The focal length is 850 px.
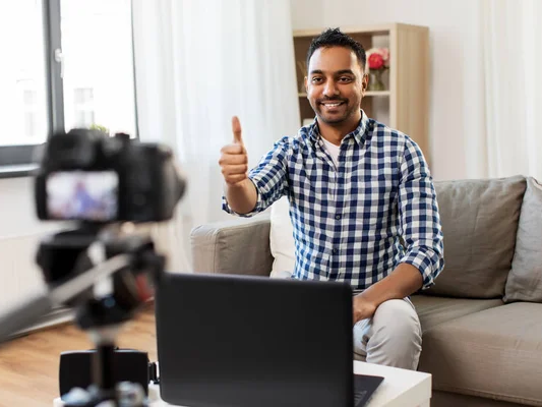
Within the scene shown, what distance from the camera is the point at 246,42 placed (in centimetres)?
421

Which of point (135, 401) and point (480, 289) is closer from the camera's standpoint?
point (135, 401)

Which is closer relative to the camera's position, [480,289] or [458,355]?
[458,355]

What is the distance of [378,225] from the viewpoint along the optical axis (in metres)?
2.26

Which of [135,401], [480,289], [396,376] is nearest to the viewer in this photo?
[135,401]

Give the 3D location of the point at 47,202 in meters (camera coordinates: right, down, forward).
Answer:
(-0.16, 0.00, 0.62)

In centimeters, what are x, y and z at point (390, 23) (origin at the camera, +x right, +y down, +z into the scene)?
(56, -84, 401)

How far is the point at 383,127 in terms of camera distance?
2332 millimetres

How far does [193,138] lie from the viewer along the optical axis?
13.2 ft

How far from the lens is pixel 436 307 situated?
8.16ft

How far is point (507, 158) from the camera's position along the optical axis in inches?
152

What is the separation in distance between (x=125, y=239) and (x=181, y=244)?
340 cm

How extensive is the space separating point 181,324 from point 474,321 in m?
1.02

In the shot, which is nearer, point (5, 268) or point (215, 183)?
point (5, 268)

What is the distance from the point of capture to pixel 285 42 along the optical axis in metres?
4.31

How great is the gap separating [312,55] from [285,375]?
3.87 feet

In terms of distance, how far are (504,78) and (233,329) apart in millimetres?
2757

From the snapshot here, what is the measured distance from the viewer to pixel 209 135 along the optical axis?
4.08m

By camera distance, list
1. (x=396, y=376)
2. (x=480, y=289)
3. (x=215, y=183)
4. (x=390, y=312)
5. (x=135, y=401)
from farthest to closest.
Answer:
(x=215, y=183) > (x=480, y=289) > (x=390, y=312) > (x=396, y=376) > (x=135, y=401)

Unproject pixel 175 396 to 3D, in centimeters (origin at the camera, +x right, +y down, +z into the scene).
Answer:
(-18, 35, 156)

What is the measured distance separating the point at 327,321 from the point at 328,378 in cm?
10

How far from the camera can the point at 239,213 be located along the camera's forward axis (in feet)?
7.22

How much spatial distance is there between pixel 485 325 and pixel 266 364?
964 mm
